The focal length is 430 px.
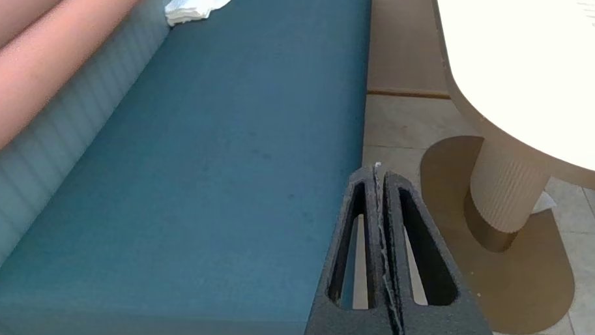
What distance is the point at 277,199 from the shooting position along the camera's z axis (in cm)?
73.2

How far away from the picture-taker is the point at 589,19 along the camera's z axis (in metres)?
0.513

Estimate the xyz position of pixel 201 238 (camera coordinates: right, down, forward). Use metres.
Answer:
(-0.153, 0.115, 0.689)

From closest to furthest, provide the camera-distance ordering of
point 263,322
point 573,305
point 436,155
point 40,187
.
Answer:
point 263,322
point 40,187
point 573,305
point 436,155

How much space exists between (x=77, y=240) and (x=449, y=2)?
2.188 ft

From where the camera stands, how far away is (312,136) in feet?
2.763

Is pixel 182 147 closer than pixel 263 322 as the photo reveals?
No

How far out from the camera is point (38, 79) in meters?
0.671

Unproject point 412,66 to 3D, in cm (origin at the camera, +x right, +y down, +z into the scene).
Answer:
(45.1, -39.3, 163.0)

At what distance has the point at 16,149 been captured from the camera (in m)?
0.724

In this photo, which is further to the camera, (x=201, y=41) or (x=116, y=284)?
(x=201, y=41)

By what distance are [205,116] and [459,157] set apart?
2.884ft

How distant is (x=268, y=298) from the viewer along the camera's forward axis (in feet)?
1.983

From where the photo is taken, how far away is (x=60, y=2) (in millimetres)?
728

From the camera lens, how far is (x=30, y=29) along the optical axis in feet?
2.232

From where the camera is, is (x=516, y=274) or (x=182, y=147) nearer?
(x=182, y=147)

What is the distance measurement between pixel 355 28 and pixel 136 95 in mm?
580

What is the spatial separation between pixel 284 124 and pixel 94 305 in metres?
0.466

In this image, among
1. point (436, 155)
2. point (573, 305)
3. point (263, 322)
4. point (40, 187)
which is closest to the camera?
point (263, 322)

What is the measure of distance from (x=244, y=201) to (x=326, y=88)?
35.7 centimetres

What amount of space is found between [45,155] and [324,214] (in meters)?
0.500

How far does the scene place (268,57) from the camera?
106.1 centimetres

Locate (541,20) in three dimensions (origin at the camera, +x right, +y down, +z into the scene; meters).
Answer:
(0.307, -0.185, 0.512)
